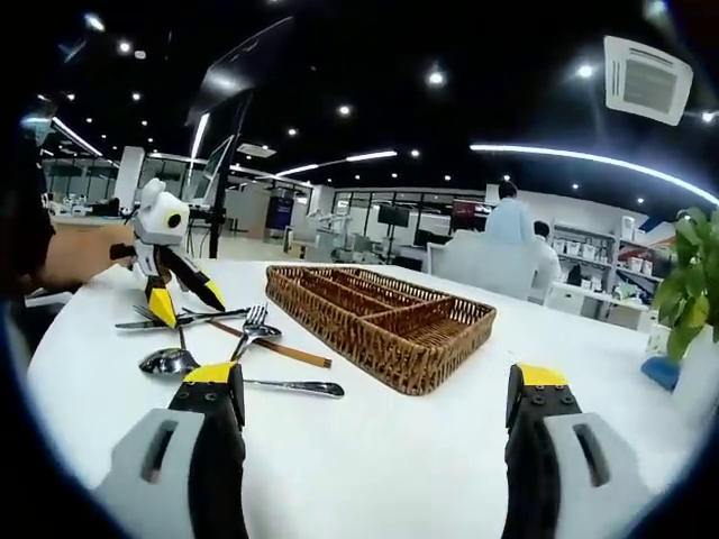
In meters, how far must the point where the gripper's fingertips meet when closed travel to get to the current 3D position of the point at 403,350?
0.078

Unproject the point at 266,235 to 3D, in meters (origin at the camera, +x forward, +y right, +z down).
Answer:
(5.180, -2.473, -0.613)

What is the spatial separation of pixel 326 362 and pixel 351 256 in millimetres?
5060

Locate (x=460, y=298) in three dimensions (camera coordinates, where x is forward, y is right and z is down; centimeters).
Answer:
(41.4, 16.1, 6.8)

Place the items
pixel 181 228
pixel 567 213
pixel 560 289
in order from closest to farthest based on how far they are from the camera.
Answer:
pixel 181 228, pixel 560 289, pixel 567 213

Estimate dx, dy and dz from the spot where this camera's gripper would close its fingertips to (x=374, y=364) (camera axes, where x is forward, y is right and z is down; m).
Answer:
(0.093, -0.009, 0.047)

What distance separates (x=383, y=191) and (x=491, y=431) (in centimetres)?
559.2

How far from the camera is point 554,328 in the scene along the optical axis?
0.491 metres

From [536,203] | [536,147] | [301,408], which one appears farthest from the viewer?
[536,203]

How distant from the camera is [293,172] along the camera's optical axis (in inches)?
209.83

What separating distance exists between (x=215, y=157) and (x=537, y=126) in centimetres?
353.0

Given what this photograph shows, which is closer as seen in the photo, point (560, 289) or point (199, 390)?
point (199, 390)

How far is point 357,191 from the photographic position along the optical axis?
550.8 centimetres

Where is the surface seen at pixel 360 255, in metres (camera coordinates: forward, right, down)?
(5.294, -0.271, -0.131)

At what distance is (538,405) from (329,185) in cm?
590.5

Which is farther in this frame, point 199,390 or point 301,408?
point 301,408

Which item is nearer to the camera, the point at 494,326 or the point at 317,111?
the point at 494,326

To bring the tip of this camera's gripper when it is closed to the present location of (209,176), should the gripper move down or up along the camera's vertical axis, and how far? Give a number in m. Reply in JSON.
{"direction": "up", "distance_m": 0.340}

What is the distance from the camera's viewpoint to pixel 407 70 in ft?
7.033

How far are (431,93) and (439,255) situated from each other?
2602 millimetres

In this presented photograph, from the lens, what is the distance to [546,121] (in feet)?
6.723

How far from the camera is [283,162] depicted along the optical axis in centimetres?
534.3

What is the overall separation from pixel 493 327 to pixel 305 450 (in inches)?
17.79

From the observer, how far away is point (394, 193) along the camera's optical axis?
539.0 cm

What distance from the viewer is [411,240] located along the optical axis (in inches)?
211.22

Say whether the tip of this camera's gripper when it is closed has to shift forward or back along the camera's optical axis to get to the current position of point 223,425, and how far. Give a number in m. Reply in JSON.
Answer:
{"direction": "back", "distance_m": 0.074}

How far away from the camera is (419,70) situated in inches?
82.16
